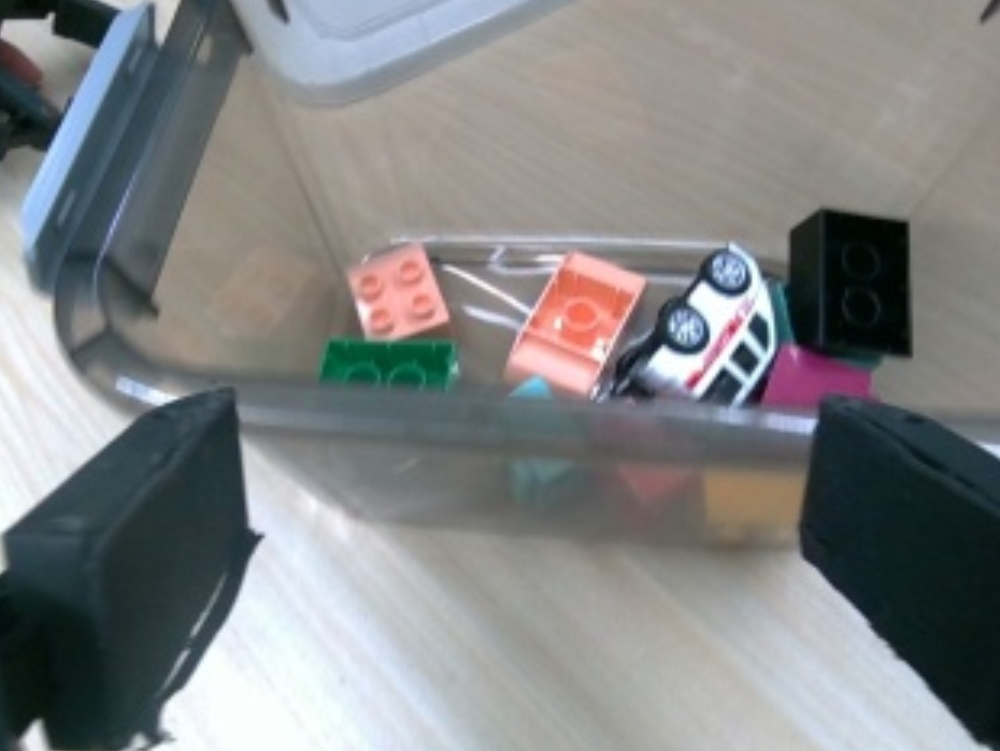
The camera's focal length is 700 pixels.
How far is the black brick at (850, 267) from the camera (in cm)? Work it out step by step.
Real span ≈ 4.8 cm
Endpoints: (850, 214), (850, 356)
Span in pixels = 356 - 214 = 142 px
Depth = focal length * real span / span in pixels = 700 * 4.8 / 142 = 23.7 cm
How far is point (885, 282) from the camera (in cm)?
22.6
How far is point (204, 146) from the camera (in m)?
0.189
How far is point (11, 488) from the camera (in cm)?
26.5
